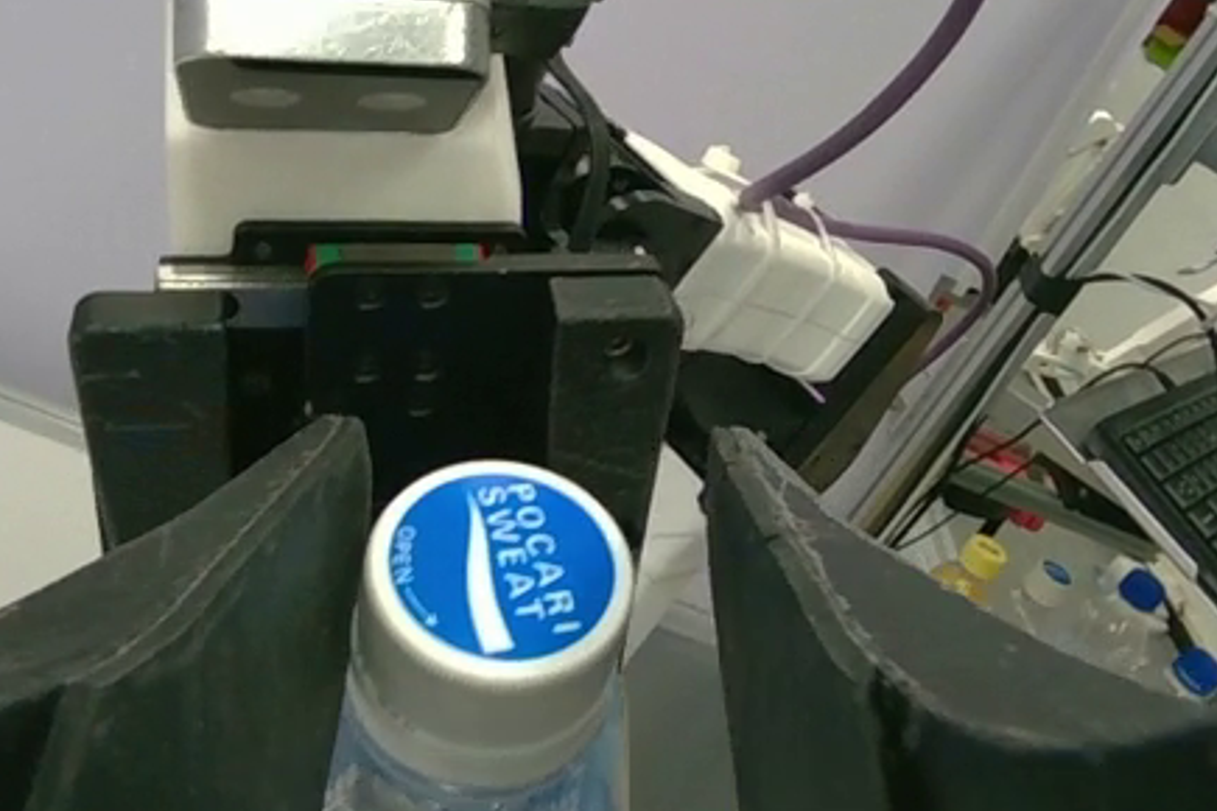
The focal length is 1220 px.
Prompt: Edge to edge, how wide is the blue label near (499,557) in centimetres?
Response: 2.4

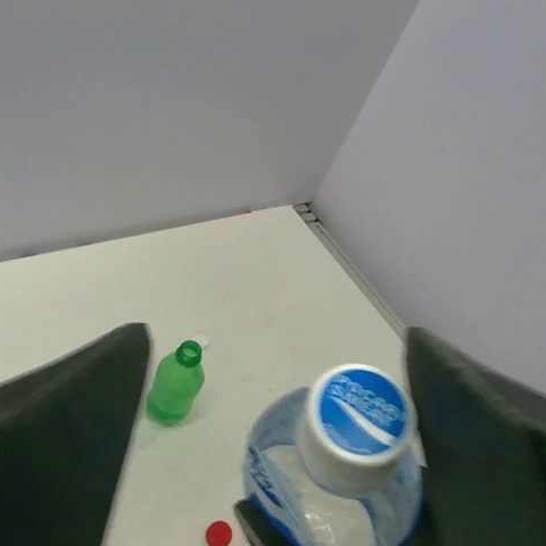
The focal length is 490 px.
Prompt: Edge to edge, how wide is the bottle near (180,375) in centimetres?
Response: 5.7

